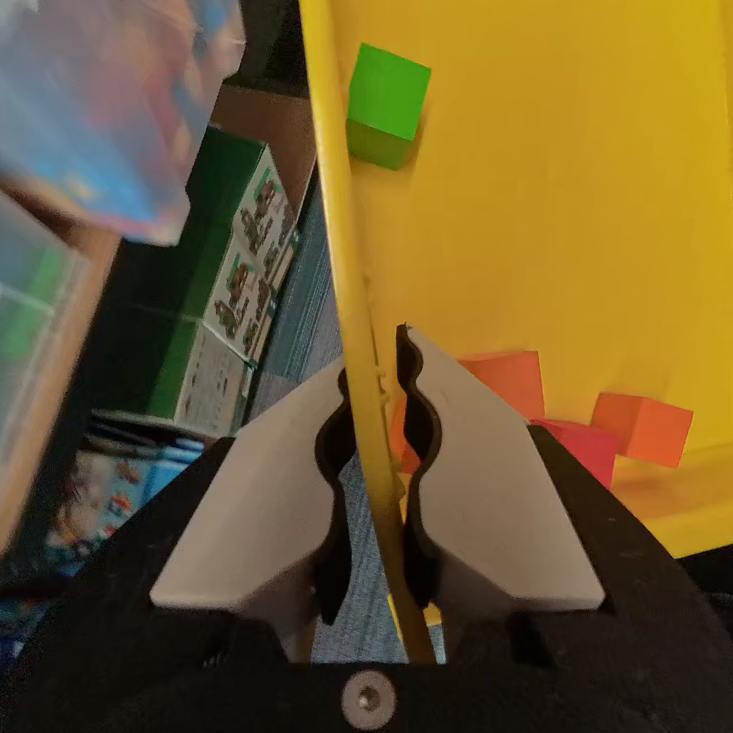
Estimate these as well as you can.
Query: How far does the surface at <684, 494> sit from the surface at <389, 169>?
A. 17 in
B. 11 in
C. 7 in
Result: C. 7 in
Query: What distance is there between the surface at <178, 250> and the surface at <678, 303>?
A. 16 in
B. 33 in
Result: B. 33 in
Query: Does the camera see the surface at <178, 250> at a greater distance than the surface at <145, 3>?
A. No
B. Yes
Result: B. Yes
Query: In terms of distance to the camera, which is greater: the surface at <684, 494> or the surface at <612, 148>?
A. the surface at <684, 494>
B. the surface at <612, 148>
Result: B. the surface at <612, 148>
